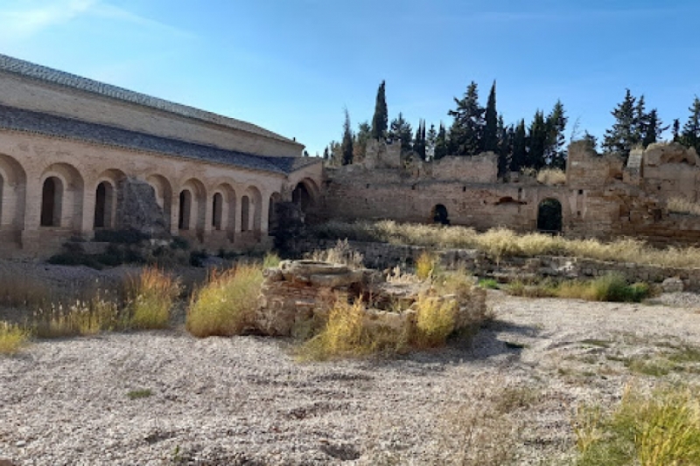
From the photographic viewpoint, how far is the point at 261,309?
8.59 metres

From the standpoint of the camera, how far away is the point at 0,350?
6621 millimetres

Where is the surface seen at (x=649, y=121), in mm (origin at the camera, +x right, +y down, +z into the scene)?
(22842, -8536, 42156)

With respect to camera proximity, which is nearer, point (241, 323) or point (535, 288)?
point (241, 323)

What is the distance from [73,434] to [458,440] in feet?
9.41

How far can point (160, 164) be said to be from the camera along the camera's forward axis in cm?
1998

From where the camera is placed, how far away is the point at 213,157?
22750mm

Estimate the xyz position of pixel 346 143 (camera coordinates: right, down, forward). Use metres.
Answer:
(-0.25, -7.26, 45.00)

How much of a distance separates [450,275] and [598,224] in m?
13.6

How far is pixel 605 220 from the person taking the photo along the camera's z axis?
22531 millimetres

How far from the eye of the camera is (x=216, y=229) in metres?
23.3

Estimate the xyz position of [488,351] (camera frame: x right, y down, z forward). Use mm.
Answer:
(1950, 1673, 7777)

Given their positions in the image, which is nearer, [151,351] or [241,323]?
[151,351]

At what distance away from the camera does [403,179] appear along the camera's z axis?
92.6 ft

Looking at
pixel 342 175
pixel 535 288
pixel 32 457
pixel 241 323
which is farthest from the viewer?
pixel 342 175

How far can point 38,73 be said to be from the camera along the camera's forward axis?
19406mm

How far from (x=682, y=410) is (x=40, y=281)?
12066mm

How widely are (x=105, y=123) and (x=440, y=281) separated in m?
16.0

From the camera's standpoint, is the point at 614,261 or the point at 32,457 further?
the point at 614,261

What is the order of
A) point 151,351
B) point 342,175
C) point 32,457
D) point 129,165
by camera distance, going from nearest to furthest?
point 32,457
point 151,351
point 129,165
point 342,175

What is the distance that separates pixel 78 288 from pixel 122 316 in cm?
396

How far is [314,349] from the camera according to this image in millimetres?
7195

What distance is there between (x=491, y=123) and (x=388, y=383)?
1381 inches
